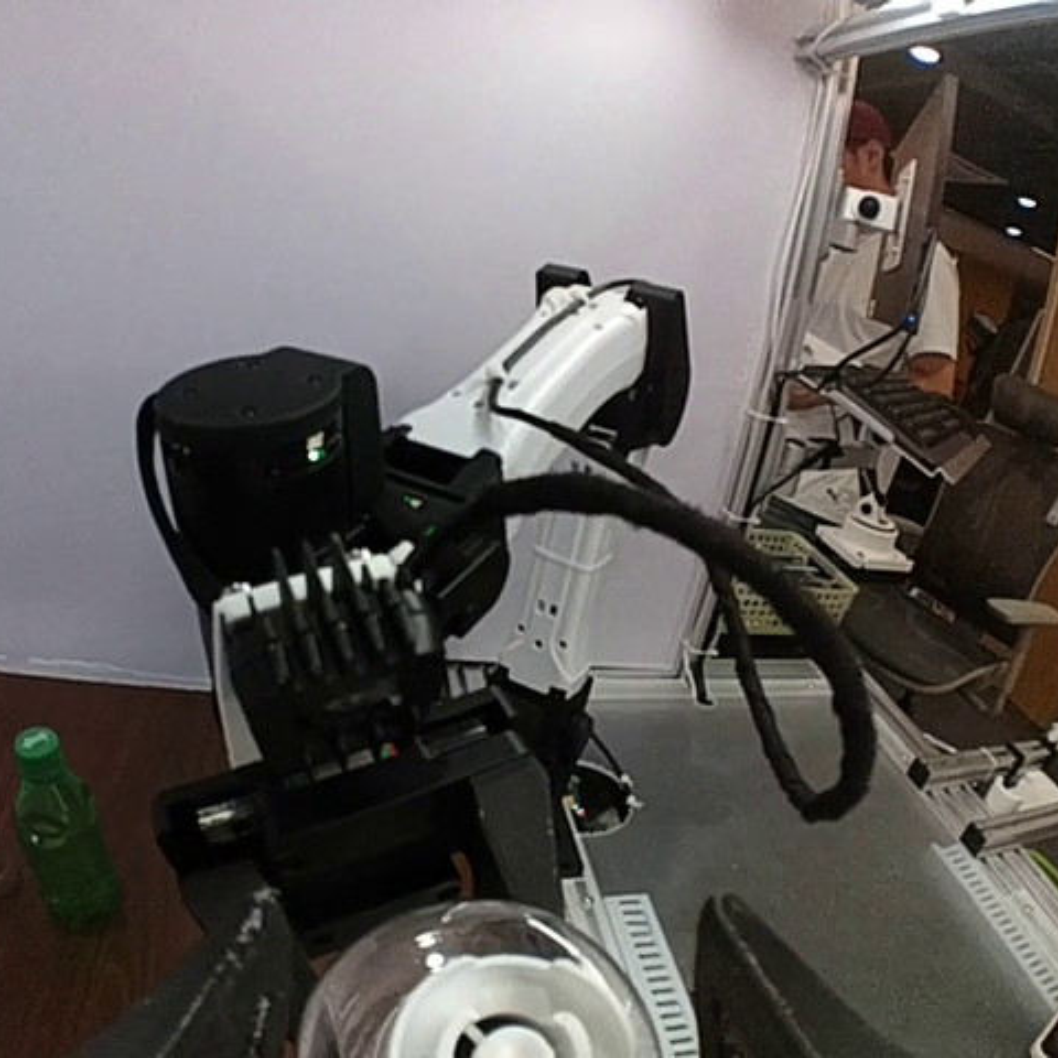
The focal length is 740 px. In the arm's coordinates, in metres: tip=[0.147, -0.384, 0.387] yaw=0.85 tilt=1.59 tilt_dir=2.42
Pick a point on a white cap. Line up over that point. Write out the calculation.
White cap: at (508, 1017)
Where the gripper would land: (492, 935)
Gap right in the image ≈ 0.002 m
Gap up in the image ≈ -0.014 m
Image right, in the arm's axes = (cos(yaw), sin(yaw)) = (cos(0.85), sin(0.85)) = (0.660, 0.751)
Image up, in the arm's axes = (-sin(yaw), cos(yaw)) = (-0.751, 0.660)
Move = gap right · image right + gap up · image up = 0.002 · (0.660, 0.751) + (-0.014) · (-0.751, 0.660) = (0.012, -0.008) m
New position = tip + move = (0.147, -0.384) + (0.012, -0.008) = (0.159, -0.392) m
Distance to move = √(0.012² + (-0.008)²) = 0.014 m
Lined up before moving (within 0.02 m)? 0.014 < 0.02, so yes
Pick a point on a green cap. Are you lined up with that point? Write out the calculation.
Green cap: at (36, 746)
Where the gripper would land: (492, 935)
Gap right in the image ≈ -0.257 m
Gap up in the image ≈ 0.239 m
Image right, in the arm's axes = (cos(yaw), sin(yaw)) = (cos(0.85), sin(0.85)) = (0.660, 0.751)
Image up, in the arm's axes = (-sin(yaw), cos(yaw)) = (-0.751, 0.660)
Move = gap right · image right + gap up · image up = -0.257 · (0.660, 0.751) + 0.239 · (-0.751, 0.660) = (-0.349, -0.035) m
New position = tip + move = (0.147, -0.384) + (-0.349, -0.035) = (-0.202, -0.419) m
Distance to move = √((-0.349)² + (-0.035)²) = 0.351 m
Lined up (within 0.02 m)? 0.351 ≥ 0.02, so no
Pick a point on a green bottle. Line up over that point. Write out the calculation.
Green bottle: at (62, 838)
Where the gripper would land: (492, 935)
Gap right in the image ≈ -0.247 m
Gap up in the image ≈ 0.226 m
Image right, in the arm's axes = (cos(yaw), sin(yaw)) = (cos(0.85), sin(0.85)) = (0.660, 0.751)
Image up, in the arm's axes = (-sin(yaw), cos(yaw)) = (-0.751, 0.660)
Move = gap right · image right + gap up · image up = -0.247 · (0.660, 0.751) + 0.226 · (-0.751, 0.660) = (-0.333, -0.036) m
New position = tip + move = (0.147, -0.384) + (-0.333, -0.036) = (-0.186, -0.420) m
Distance to move = √((-0.333)² + (-0.036)²) = 0.335 m
Lined up before moving (within 0.02 m)? 0.335 ≥ 0.02, so no
